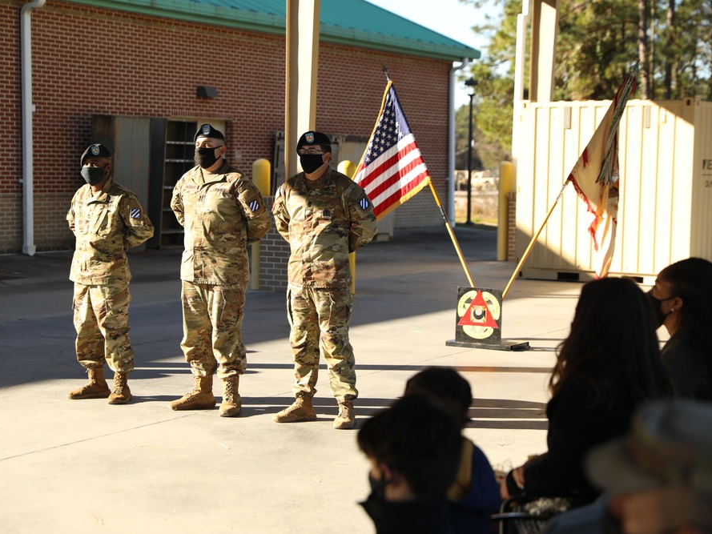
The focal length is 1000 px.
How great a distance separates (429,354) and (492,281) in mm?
6115

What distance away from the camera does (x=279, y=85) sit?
22452 millimetres

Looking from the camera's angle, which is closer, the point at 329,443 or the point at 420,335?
the point at 329,443

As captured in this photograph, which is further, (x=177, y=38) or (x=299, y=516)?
(x=177, y=38)

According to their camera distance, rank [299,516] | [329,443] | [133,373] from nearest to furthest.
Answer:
1. [299,516]
2. [329,443]
3. [133,373]

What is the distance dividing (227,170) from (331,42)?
55.9 feet

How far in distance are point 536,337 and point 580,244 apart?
5.18m

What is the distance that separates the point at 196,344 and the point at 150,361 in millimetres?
1965

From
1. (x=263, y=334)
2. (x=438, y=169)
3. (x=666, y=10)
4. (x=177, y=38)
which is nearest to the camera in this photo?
(x=263, y=334)

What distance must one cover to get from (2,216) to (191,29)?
222 inches

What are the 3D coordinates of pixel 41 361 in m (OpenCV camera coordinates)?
(-2.65, 0.80, 8.45)

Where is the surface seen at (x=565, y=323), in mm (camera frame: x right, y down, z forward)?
(2346, 629, 11307)

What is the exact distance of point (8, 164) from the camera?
57.7ft

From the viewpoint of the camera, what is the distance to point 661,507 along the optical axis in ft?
5.28

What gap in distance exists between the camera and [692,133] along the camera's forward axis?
14153 millimetres

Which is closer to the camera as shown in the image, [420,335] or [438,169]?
[420,335]

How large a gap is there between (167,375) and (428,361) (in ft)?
7.42

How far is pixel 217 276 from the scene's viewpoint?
6.57m

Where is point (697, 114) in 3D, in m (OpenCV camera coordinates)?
(4.83, -2.16, 14.23)

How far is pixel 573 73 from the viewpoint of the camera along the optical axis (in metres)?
32.4

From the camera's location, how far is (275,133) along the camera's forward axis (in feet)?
73.3

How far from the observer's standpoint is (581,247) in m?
15.1

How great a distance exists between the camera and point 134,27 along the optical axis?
19408 mm
